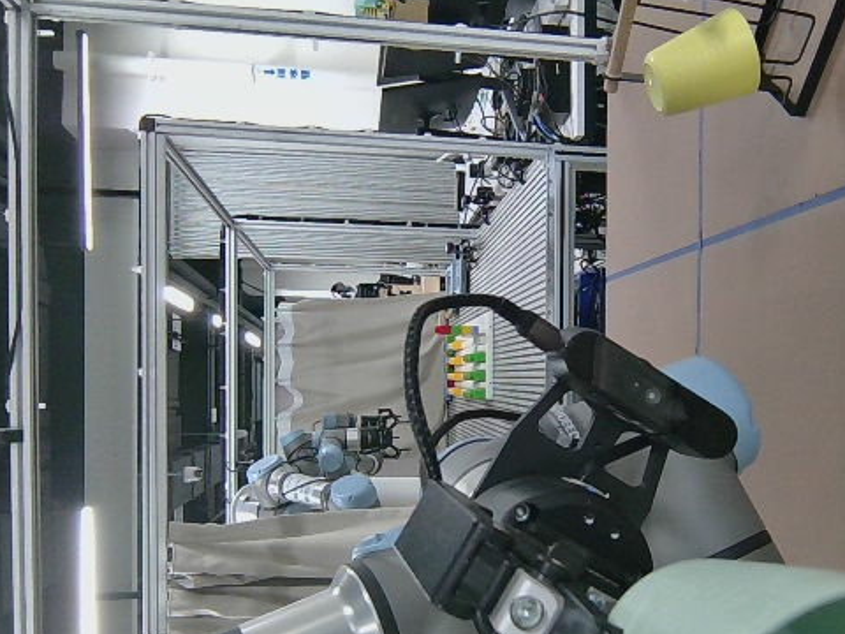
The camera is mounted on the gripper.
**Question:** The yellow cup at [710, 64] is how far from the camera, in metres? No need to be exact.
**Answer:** It's about 0.70 m away.

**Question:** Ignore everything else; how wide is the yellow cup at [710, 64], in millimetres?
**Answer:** I'd say 66 mm.

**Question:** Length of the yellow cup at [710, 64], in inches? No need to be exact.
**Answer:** Looks like 4 in.

